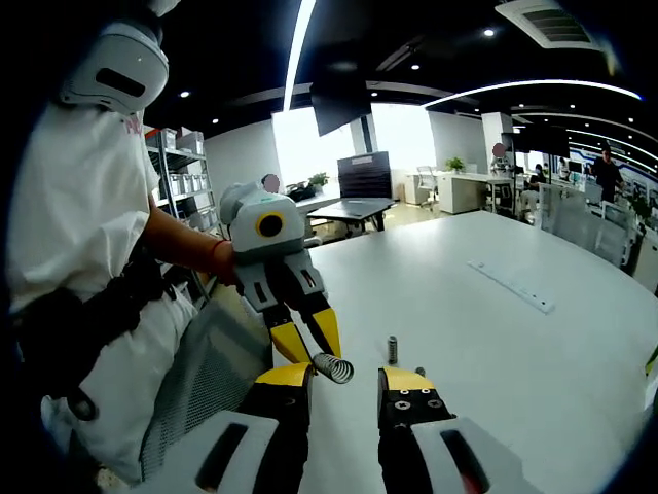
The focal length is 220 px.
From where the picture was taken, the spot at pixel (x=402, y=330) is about 0.40m away.
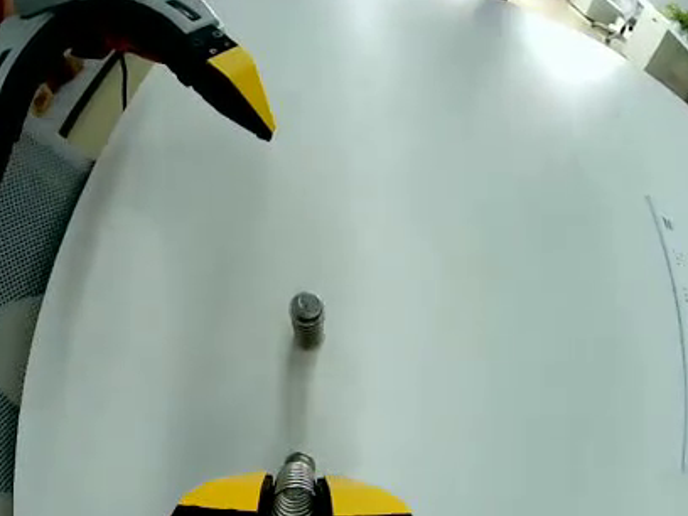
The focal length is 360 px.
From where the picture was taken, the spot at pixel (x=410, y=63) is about 0.34m away.
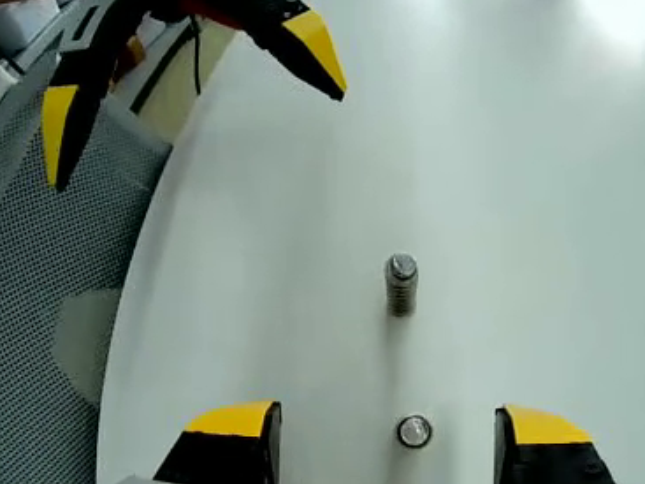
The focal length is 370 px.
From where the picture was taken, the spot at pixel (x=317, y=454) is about 0.19m away.
